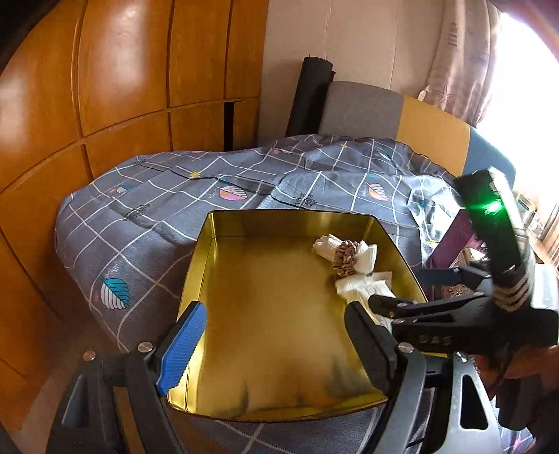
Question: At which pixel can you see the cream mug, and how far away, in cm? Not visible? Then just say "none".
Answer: none

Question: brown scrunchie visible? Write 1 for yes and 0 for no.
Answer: 1

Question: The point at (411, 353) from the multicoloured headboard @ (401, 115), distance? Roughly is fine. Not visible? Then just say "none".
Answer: 108 cm

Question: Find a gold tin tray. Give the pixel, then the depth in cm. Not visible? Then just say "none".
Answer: (217, 251), 32 cm

